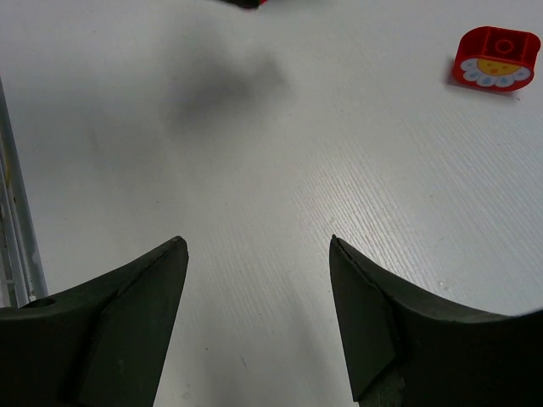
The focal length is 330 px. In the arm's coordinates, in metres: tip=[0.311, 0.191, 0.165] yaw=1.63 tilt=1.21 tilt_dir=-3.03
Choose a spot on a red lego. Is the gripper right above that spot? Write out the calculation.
Red lego: at (496, 57)
Going straight down, the gripper lands at: (287, 280)
Offset right in the image ≈ 0.184 m
Offset up in the image ≈ 0.178 m
Image right, in the arm's axes = (cos(yaw), sin(yaw)) = (cos(1.63), sin(1.63)) = (-0.059, 0.998)
Image up, in the arm's axes = (-sin(yaw), cos(yaw)) = (-0.998, -0.059)
Move = offset right * image right + offset up * image up = 0.184 * (-0.059, 0.998) + 0.178 * (-0.998, -0.059) = (-0.189, 0.173) m
New position = tip + move = (0.311, 0.191) + (-0.189, 0.173) = (0.122, 0.364) m
Length of the move = sqrt((-0.189)^2 + 0.173^2) = 0.256 m
Lined up (within 0.02 m)? 0.256 >= 0.02, so no
